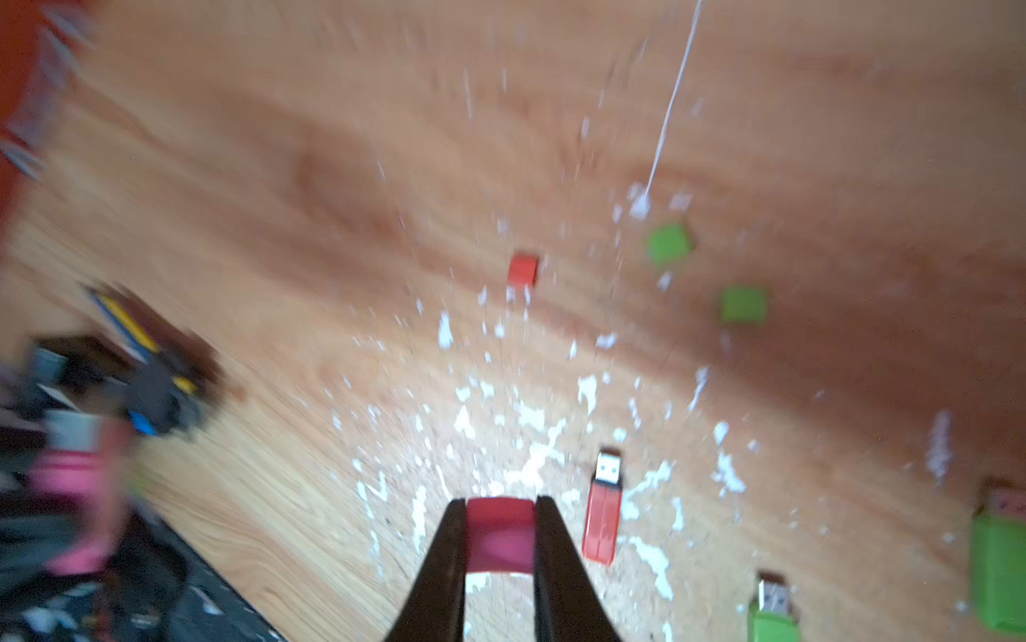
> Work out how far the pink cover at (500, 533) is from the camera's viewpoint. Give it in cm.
8.3
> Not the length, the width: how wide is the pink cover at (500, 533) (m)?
0.016
